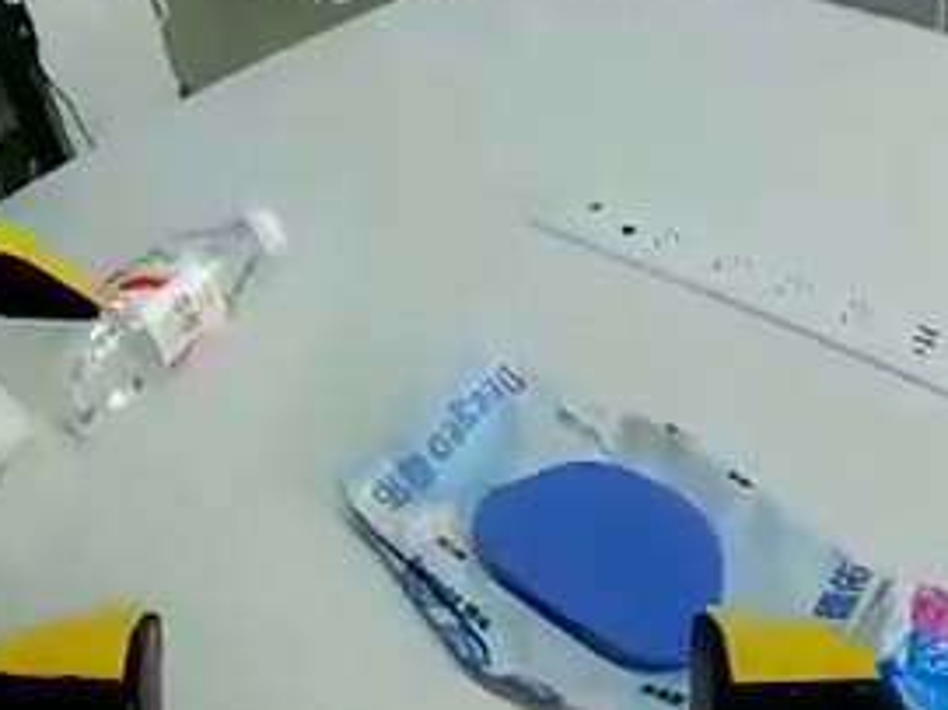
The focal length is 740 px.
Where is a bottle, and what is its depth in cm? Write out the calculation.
Location: (180, 292)
Edges: (129, 267), (195, 340)
Apparent size = √((195 - 129)² + (340 - 267)²) = 98 px
Physical size ≈ 5.6 cm
Distance from the camera = focal length · physical size / apparent size = 740 · 5.6 / 98 = 42.3 cm
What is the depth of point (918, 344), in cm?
33.8
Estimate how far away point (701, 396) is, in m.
0.340
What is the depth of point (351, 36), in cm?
83.1
